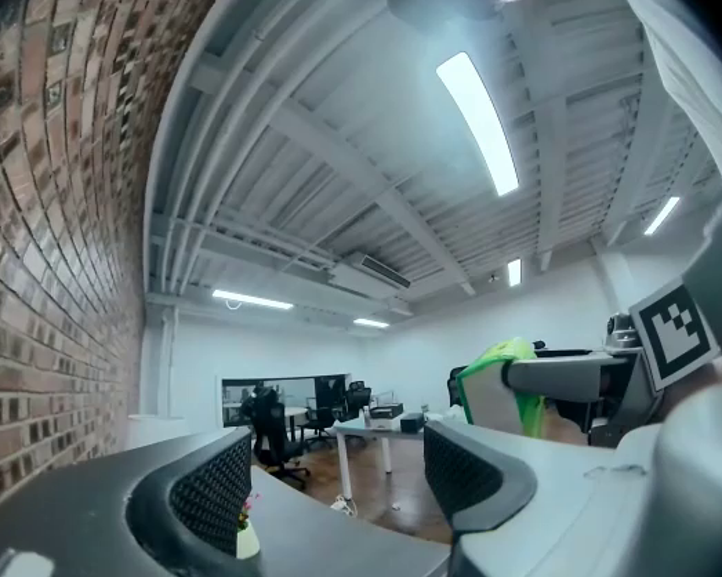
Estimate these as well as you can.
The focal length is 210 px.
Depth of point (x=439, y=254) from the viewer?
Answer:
9.9 feet.
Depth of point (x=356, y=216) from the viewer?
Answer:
8.0 feet.
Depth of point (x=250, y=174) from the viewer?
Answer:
5.6 feet.
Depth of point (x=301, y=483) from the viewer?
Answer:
5.5 feet.
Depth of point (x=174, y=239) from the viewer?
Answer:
5.4 feet.
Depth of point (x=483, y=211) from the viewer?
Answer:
8.3 feet.
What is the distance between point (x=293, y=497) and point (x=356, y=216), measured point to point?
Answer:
8.3 feet.
